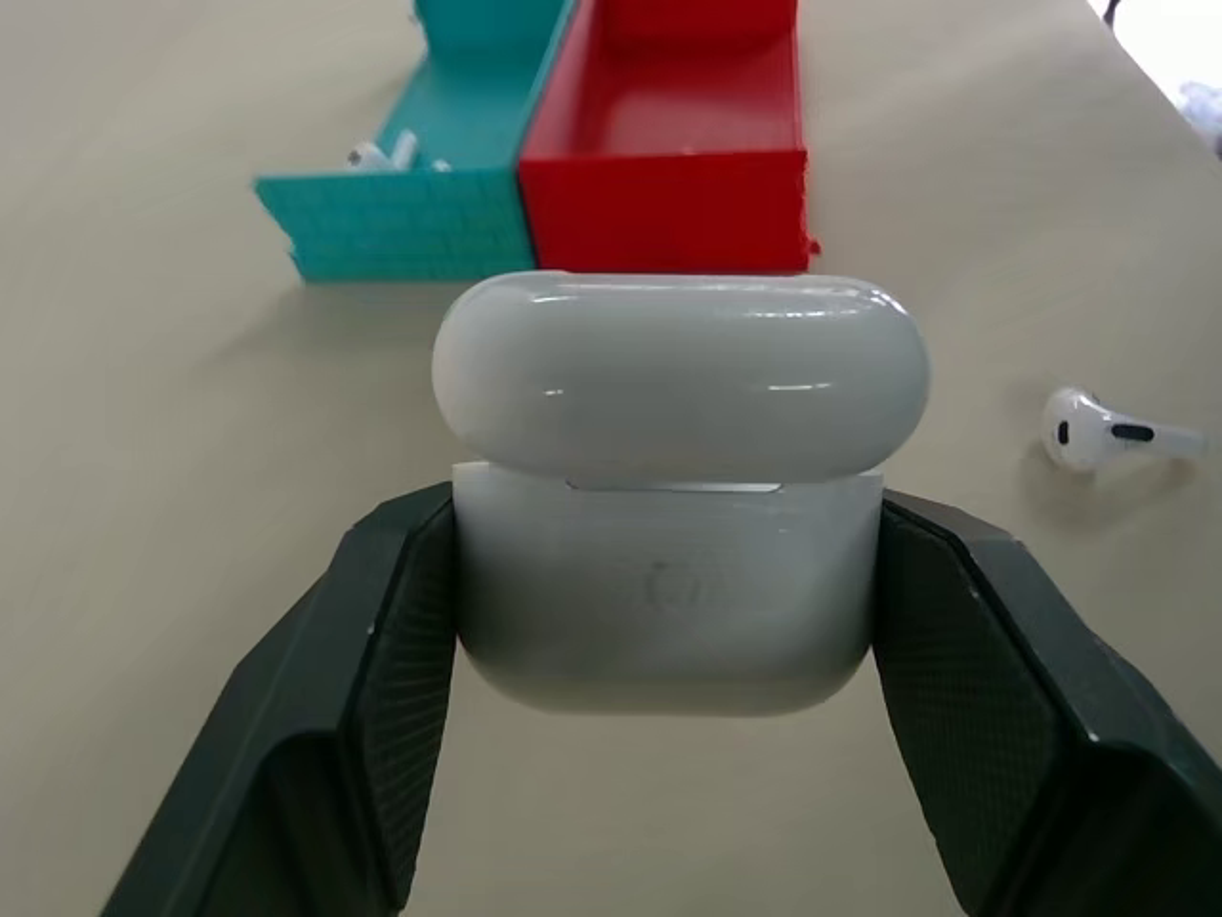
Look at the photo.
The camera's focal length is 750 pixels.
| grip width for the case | 5.0 centimeters |
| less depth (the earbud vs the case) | The case |
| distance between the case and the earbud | 18.7 centimeters |
